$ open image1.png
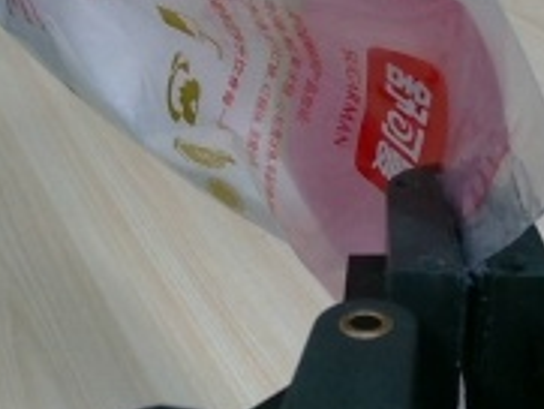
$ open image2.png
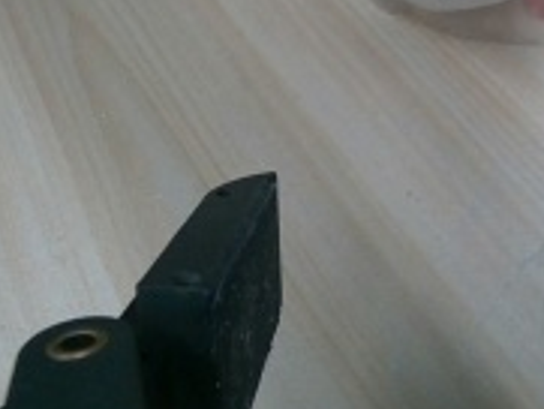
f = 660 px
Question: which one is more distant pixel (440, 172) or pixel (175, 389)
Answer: Pixel (440, 172).

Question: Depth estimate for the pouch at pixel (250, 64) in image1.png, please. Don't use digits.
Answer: Thirteen centimetres.

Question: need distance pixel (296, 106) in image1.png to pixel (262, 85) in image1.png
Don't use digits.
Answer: One centimetre.

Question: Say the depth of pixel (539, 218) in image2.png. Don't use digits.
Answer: Fifteen centimetres.

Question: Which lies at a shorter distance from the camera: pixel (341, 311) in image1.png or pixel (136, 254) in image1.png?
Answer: Pixel (341, 311) in image1.png.

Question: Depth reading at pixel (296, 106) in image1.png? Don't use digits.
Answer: Thirteen centimetres.

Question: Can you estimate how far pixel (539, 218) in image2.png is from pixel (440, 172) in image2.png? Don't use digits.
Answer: Three centimetres.

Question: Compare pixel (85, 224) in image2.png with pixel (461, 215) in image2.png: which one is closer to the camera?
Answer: Pixel (461, 215) in image2.png.

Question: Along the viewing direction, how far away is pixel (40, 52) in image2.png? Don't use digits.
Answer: Twenty-one centimetres.

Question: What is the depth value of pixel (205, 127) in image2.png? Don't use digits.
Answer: Eighteen centimetres.

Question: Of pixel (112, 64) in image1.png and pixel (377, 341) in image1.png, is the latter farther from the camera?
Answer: No.

